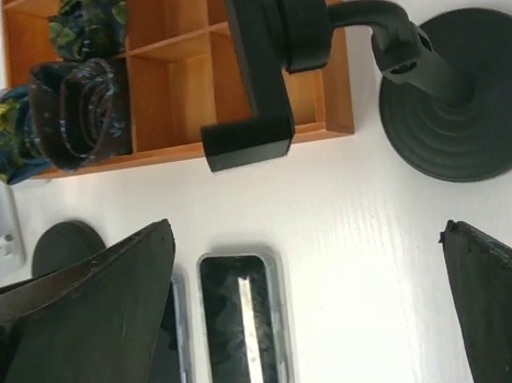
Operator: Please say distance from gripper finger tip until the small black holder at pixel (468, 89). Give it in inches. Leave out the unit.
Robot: 7.0
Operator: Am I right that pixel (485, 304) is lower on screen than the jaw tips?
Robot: yes
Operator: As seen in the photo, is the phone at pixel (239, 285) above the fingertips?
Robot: no
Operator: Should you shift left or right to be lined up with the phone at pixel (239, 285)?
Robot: left
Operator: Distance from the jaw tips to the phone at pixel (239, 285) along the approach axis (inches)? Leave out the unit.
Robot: 3.8
